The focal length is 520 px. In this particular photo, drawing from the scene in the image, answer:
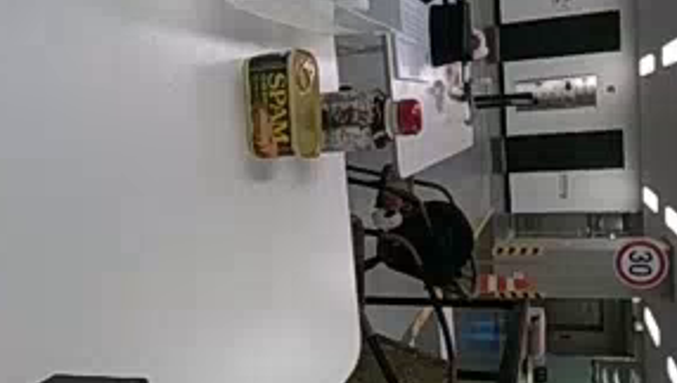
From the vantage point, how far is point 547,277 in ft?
26.15

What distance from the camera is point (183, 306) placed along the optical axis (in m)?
0.41

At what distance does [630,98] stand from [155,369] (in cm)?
934.4

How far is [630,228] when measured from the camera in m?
8.36

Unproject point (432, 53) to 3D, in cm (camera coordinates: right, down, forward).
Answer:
(30.6, -45.2, 163.7)

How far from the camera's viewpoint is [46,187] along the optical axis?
31.0cm

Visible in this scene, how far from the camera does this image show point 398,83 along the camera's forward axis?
1.30 metres

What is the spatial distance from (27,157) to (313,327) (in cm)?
38.1

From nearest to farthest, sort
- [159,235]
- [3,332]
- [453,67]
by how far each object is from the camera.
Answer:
[3,332]
[159,235]
[453,67]

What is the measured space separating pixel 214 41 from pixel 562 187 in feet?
29.73

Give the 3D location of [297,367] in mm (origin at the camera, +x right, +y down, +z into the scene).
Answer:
(-43, 191, 573)

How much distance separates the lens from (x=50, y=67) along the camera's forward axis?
31.3cm

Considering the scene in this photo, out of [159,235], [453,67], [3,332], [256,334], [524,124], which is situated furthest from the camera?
[524,124]

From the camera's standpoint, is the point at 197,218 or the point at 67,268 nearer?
the point at 67,268

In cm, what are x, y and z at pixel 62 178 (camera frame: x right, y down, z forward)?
(-15.9, -0.8, 32.0)

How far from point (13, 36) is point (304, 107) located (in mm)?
237

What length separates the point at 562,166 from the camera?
852.7 centimetres

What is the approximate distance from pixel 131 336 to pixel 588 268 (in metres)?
8.52

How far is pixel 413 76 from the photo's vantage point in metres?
1.43

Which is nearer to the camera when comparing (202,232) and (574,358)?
(202,232)

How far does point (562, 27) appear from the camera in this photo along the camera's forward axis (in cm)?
830.2

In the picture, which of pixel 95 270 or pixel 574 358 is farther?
pixel 574 358

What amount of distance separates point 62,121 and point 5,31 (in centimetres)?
5.4
